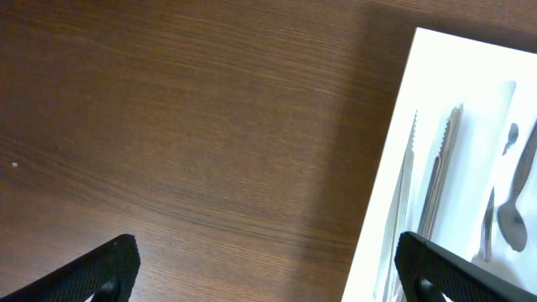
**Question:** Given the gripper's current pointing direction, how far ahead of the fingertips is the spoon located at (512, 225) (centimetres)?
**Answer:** About 13.9 cm.

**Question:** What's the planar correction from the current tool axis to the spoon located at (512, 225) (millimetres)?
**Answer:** Go 242 mm to the right and 112 mm down.

